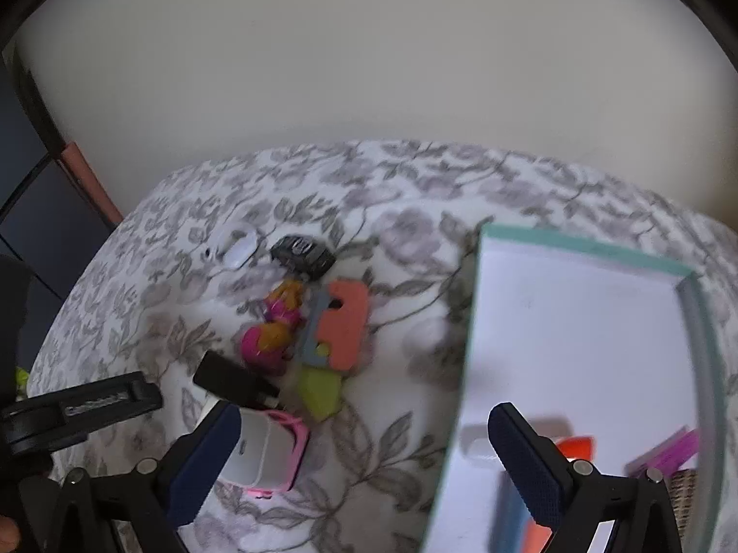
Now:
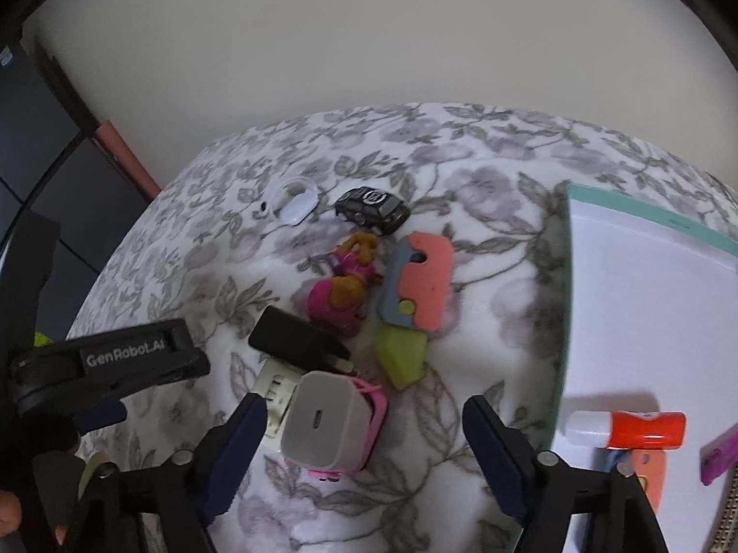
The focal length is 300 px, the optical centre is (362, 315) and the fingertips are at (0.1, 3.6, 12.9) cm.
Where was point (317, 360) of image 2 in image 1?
[248, 398]
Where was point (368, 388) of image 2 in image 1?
[290, 421]
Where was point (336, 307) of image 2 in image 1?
[264, 351]
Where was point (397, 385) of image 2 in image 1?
[316, 417]
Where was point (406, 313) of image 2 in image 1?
[323, 355]
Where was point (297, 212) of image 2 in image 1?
[238, 257]
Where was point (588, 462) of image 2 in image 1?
[495, 484]
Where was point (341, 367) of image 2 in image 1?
[268, 403]
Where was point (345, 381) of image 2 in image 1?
[262, 417]
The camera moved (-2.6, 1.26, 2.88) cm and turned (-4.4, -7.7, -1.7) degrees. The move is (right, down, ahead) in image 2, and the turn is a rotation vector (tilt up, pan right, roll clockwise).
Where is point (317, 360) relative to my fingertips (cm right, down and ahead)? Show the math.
In image 1: (248, 398)
Lens distortion: too large to triangulate
Depth by eye: about 16.0 cm
Right of the camera = (x - centre x) * depth / focal length = (317 - 362) * 16.0 / 300 = -2.4 cm
Down from the camera = (y - centre y) * depth / focal length = (360 - 315) * 16.0 / 300 = 2.4 cm
Offset = (right, down, depth) - fingertips = (-2.4, 2.4, 16.0) - (0.1, 3.6, 12.9) = (-2.5, -1.2, 3.1) cm
Between the fingers? no
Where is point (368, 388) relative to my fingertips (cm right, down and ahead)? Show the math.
In image 1: (290, 421)
Lens distortion: too large to triangulate
Depth by eye: about 15.9 cm
Right of the camera = (x - centre x) * depth / focal length = (368 - 362) * 15.9 / 300 = 0.3 cm
Down from the camera = (y - centre y) * depth / focal length = (388 - 315) * 15.9 / 300 = 3.9 cm
Offset = (right, down, depth) - fingertips = (0.3, 3.9, 15.9) - (0.1, 3.6, 12.9) = (0.2, 0.3, 3.0) cm
Between the fingers? no
